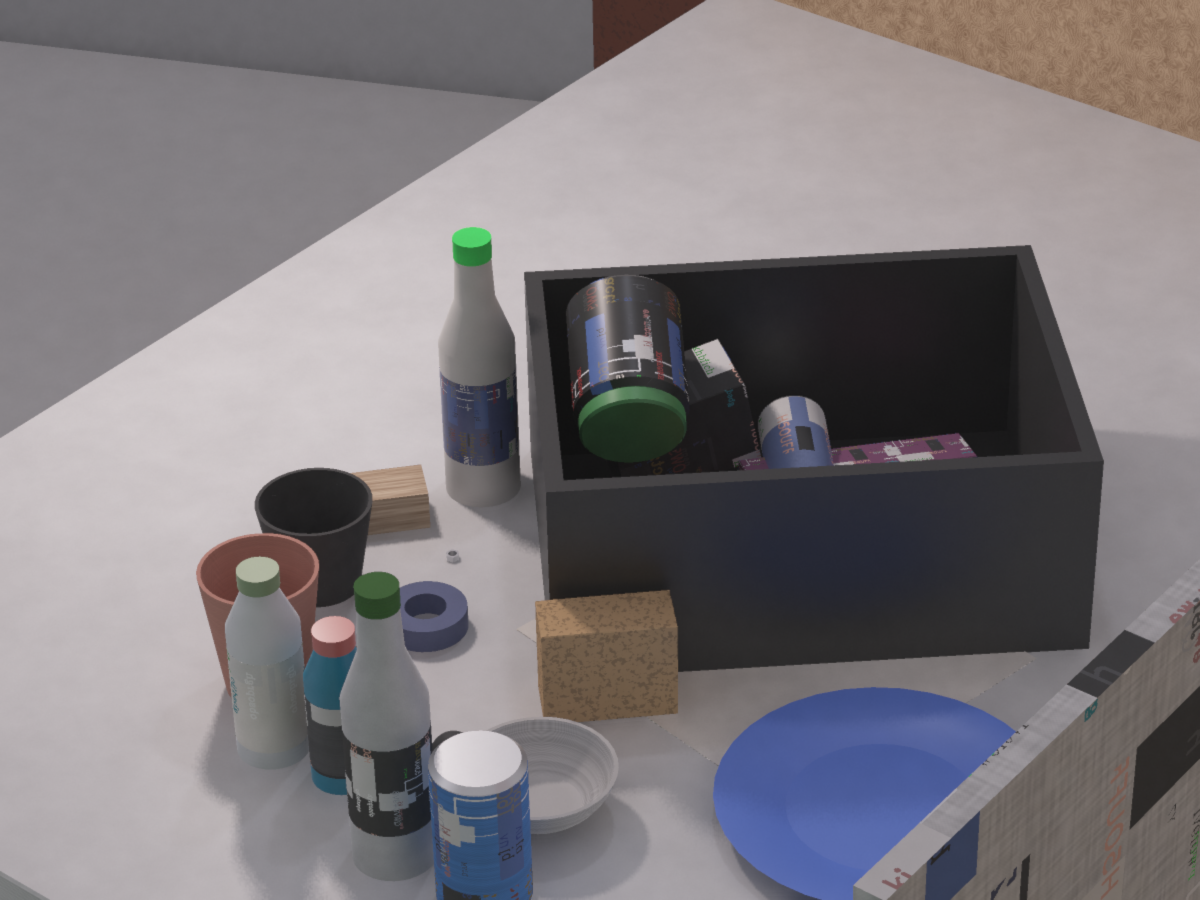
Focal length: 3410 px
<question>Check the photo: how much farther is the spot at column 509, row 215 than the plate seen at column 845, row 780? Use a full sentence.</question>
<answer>Behind the plate seen at column 845, row 780, at a greater camera distance, sits the spot at column 509, row 215, by 0.66 m.</answer>
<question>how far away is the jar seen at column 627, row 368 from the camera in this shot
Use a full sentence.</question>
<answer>The jar seen at column 627, row 368 lies at roughly 2.53 m from the camera.</answer>
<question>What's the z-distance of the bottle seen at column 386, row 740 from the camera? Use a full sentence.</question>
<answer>Looking through the camera, the bottle seen at column 386, row 740 is about 2.26 m away.</answer>
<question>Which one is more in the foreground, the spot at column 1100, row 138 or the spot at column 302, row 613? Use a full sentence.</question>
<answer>Between the spot at column 1100, row 138 and the spot at column 302, row 613, the one closer to the camera is the spot at column 302, row 613.</answer>
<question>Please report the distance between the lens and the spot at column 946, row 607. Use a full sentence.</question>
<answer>The distance between the lens and the spot at column 946, row 607 is 2.50 m.</answer>
